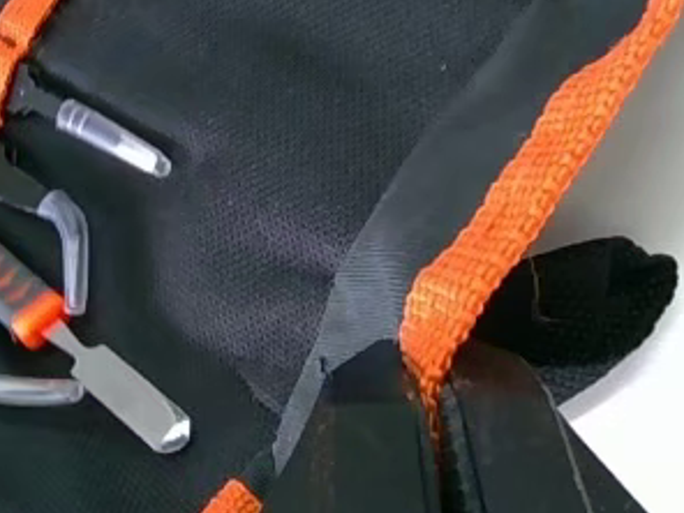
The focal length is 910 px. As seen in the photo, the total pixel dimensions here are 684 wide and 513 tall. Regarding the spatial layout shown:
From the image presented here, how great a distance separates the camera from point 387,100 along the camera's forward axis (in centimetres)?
14.1

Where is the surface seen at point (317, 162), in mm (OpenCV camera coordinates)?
(-4, -14, 139)

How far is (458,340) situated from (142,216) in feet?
0.25

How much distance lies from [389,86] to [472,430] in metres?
0.08

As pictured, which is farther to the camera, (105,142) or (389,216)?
(105,142)

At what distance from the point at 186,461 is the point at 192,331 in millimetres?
20

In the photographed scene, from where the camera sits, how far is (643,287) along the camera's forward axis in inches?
4.74

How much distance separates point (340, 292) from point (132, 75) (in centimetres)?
6.8

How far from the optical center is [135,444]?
13.3 centimetres

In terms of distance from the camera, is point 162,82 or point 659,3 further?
point 162,82

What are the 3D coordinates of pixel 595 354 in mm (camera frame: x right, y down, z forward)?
(31, 12, 112)

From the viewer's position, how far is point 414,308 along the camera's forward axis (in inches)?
3.69

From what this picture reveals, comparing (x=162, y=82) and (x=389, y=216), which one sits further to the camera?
(x=162, y=82)

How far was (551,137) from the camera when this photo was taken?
10.5 centimetres

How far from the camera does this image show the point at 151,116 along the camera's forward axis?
0.15 metres

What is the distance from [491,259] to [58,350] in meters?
0.08

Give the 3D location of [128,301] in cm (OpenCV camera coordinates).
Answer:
(-3.4, 0.7, 14.5)

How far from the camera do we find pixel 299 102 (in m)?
0.14

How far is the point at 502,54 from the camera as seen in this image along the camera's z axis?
0.13 metres

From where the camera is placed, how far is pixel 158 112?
0.15 metres
